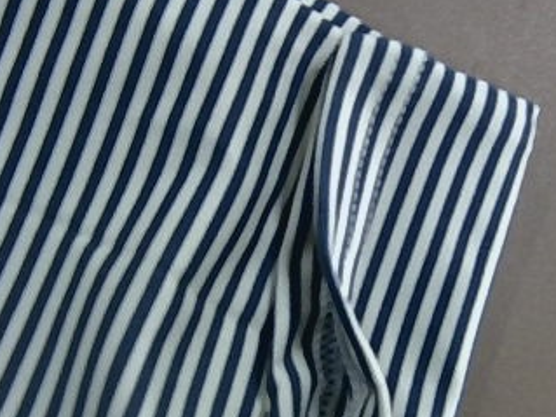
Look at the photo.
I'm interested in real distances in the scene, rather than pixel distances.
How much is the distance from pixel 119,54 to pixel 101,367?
Around 72 mm.
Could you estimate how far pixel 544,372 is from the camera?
Around 204 mm.
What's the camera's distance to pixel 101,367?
Around 175 mm.
